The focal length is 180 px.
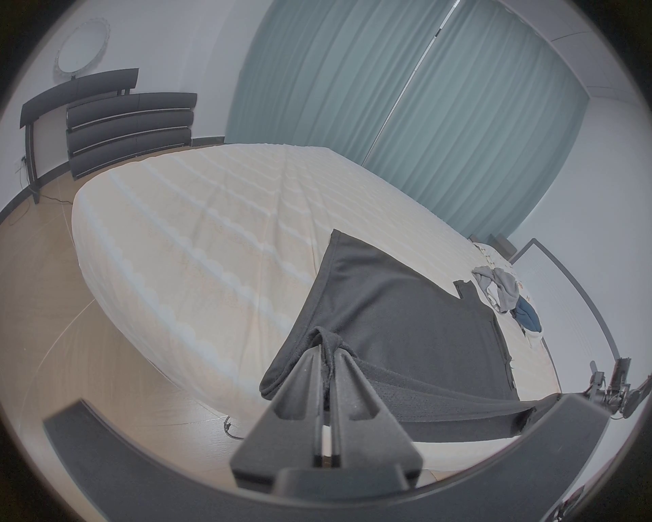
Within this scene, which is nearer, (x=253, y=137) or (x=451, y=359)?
(x=451, y=359)

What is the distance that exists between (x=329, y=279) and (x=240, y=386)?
0.568ft

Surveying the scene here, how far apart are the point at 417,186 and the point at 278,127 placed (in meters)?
1.46

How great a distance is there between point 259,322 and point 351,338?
107 mm

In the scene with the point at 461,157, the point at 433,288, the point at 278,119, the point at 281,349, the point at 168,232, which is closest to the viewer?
the point at 281,349

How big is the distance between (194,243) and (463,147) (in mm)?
1876

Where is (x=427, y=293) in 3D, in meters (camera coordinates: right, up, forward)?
(0.217, -0.069, 0.341)

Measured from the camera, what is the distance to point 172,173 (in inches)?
10.76

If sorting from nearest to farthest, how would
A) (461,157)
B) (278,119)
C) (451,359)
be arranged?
(451,359) → (461,157) → (278,119)

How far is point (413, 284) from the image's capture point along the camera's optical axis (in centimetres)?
34.2

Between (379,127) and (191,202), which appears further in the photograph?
(379,127)

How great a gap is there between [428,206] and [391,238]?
4.477 feet

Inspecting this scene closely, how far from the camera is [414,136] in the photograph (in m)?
1.20

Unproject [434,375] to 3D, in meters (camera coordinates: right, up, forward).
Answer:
(0.152, -0.157, 0.195)

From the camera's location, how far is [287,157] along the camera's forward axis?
63.6 cm

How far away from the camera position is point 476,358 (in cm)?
24.6

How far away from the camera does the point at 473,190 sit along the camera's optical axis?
125.5cm

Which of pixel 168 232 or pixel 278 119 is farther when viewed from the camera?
pixel 278 119

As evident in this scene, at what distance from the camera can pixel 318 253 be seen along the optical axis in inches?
11.50

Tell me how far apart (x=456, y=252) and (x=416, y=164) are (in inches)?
39.24

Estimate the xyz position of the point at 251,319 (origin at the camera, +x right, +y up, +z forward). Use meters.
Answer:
(-0.076, -0.061, 0.172)

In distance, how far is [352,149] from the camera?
1.42 m

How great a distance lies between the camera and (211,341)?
142mm
